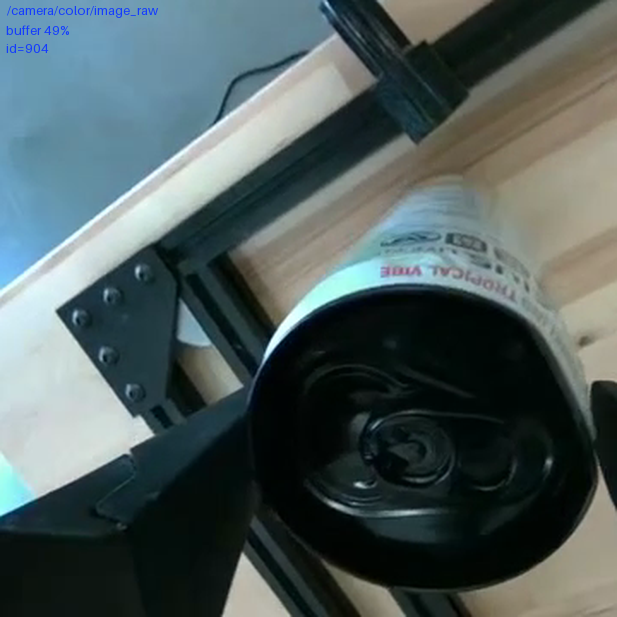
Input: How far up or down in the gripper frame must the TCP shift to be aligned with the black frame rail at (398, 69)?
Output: up by 6.9 centimetres
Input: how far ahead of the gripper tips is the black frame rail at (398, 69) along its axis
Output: approximately 10.7 centimetres
